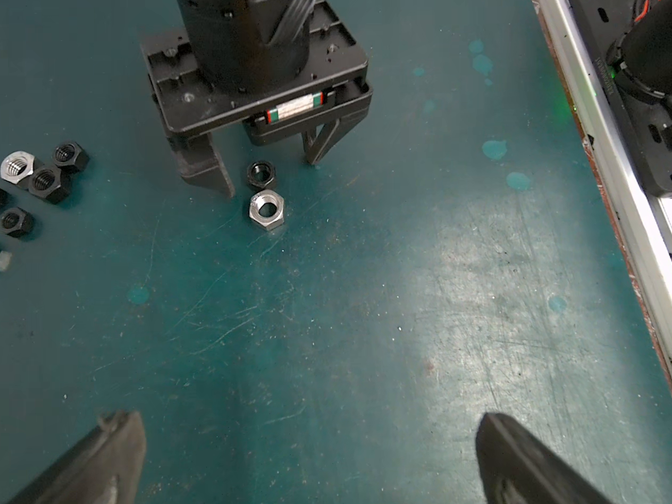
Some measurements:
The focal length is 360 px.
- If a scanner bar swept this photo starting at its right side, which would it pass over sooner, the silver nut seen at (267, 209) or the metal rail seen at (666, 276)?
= the metal rail
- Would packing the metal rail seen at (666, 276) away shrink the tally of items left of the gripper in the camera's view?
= no
